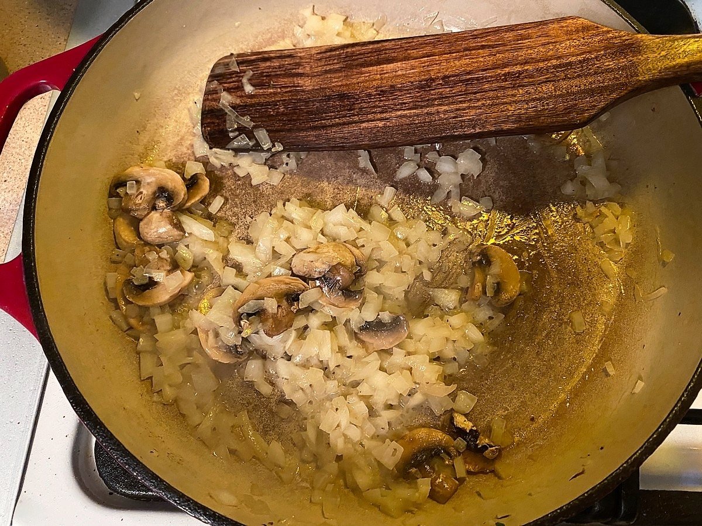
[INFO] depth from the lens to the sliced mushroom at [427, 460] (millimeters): 316
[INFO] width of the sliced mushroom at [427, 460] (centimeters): 2.7
